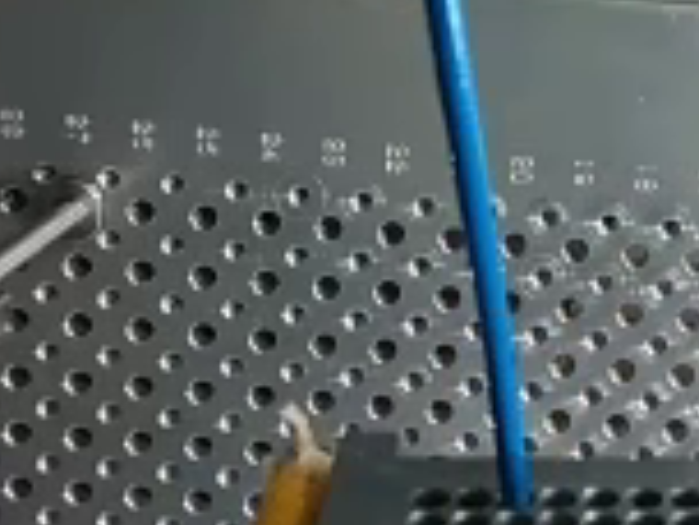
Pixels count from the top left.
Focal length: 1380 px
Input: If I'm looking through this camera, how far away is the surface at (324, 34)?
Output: About 43.5cm.
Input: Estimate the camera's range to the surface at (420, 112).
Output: It's roughly 43.8cm from the lens.
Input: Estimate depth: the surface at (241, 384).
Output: Depth: 46.9cm.
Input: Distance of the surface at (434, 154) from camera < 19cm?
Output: No.
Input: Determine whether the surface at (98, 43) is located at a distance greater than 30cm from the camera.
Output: Yes.
